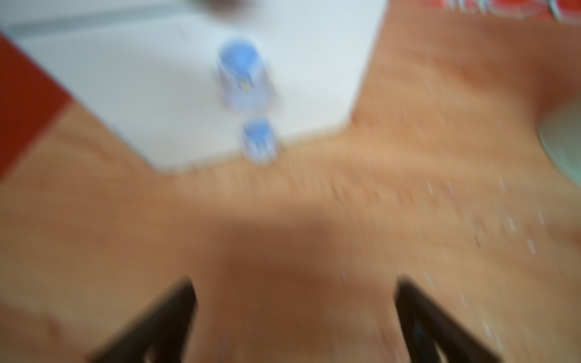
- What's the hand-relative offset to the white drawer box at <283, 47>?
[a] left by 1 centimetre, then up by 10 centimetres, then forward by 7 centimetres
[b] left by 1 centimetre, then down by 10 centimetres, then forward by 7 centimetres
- [a]
